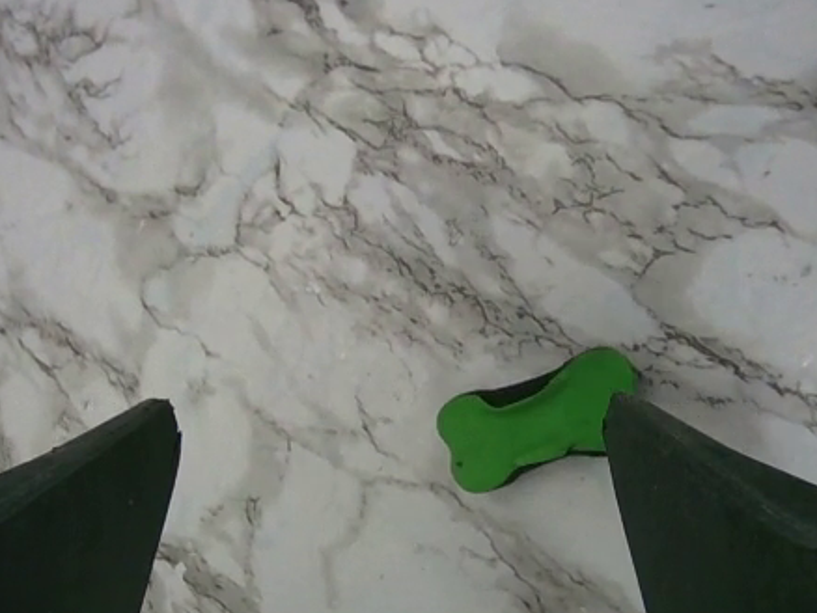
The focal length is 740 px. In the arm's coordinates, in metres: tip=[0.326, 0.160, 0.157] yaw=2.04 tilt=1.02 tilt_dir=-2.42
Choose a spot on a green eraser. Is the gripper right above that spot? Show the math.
Green eraser: at (502, 433)
Where the gripper would land: (527, 401)
Offset right in the picture ≈ -0.009 m
Offset up in the picture ≈ -0.011 m
Picture right, in the arm's axes = (cos(yaw), sin(yaw)) = (cos(2.04), sin(2.04)) = (-0.452, 0.892)
Picture up, in the arm's axes = (-sin(yaw), cos(yaw)) = (-0.892, -0.452)
Move = offset right × picture right + offset up × picture up = -0.009 × (-0.452, 0.892) + (-0.011) × (-0.892, -0.452) = (0.014, -0.003) m
New position = tip + move = (0.326, 0.160) + (0.014, -0.003) = (0.340, 0.157) m
Distance to move = √(0.014² + (-0.003)²) = 0.014 m
Lined up (within 0.02 m)? 0.014 < 0.02, so yes
